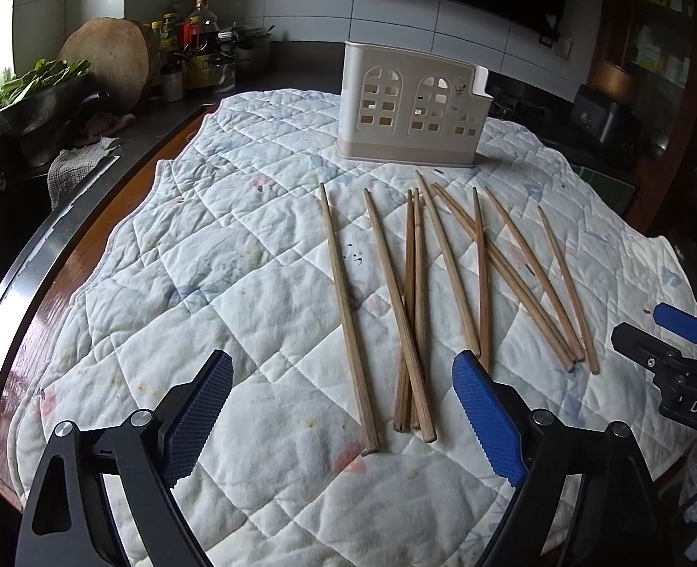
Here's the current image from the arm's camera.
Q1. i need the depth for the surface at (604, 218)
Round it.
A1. 36 cm

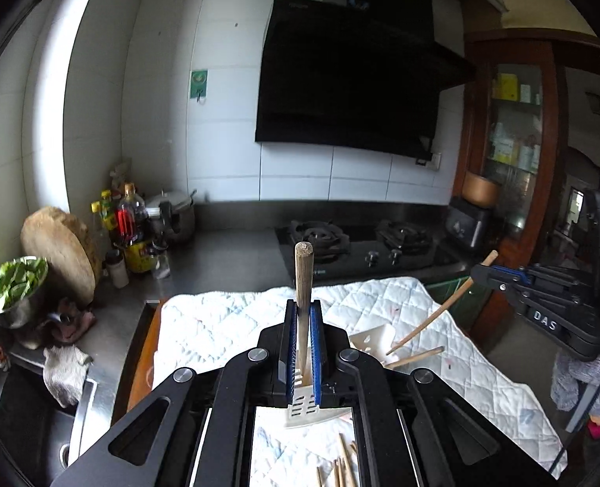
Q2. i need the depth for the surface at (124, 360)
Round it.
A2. 38 cm

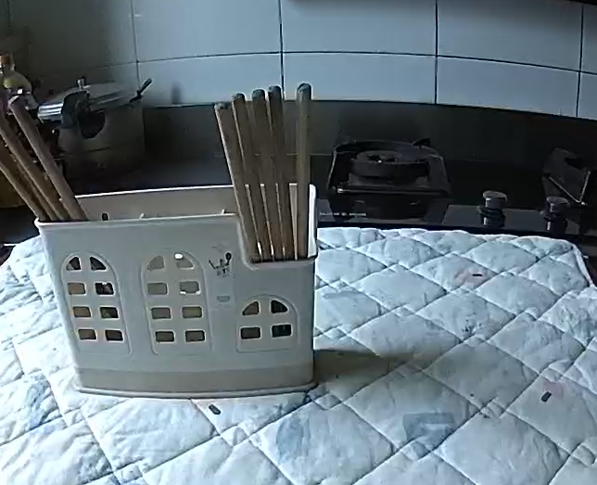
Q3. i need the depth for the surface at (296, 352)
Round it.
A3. 41 cm

